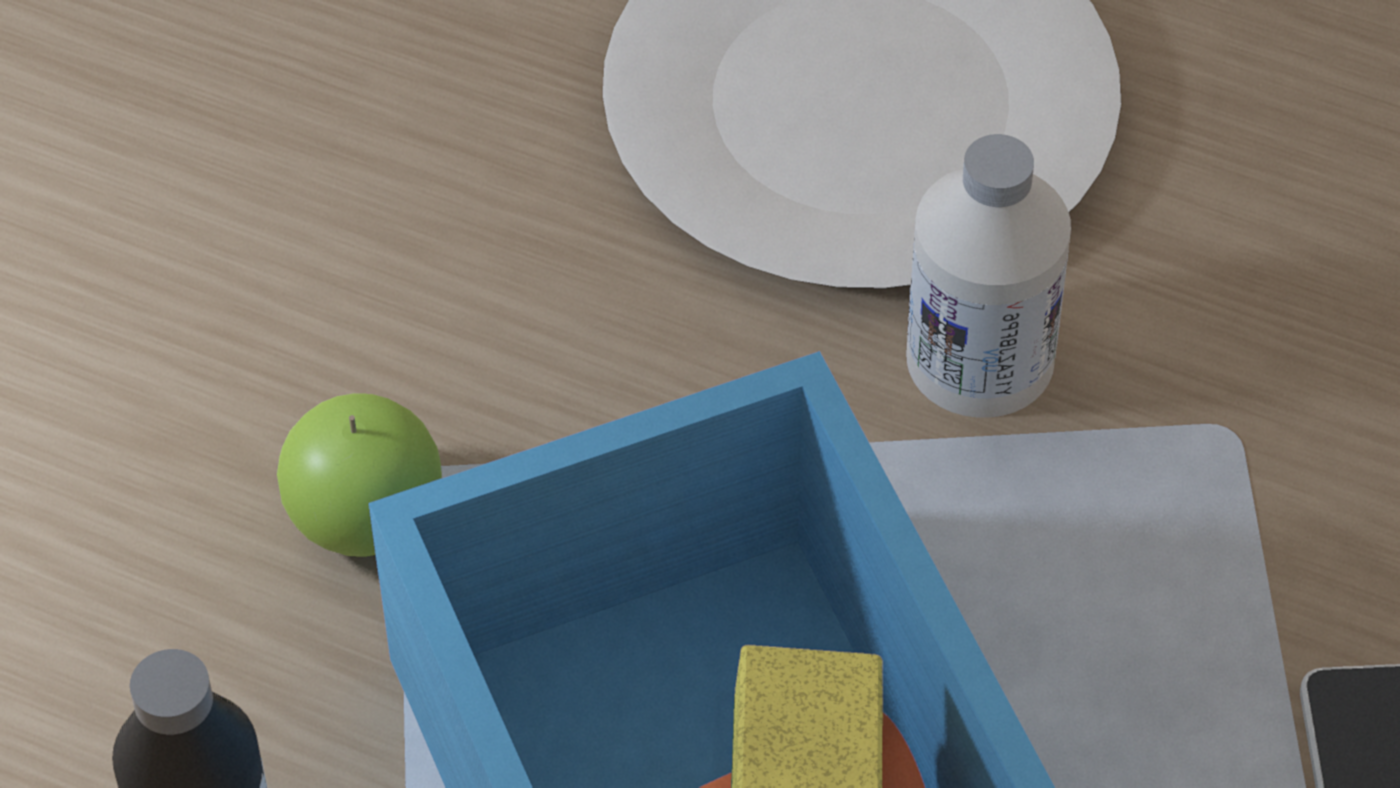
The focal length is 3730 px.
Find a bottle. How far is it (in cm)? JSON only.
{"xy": [987, 282], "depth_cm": 161.0}
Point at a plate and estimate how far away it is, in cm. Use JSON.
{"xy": [847, 117], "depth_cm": 178.9}
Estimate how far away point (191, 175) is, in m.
1.775
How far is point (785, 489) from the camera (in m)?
1.608
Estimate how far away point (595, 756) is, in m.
1.582
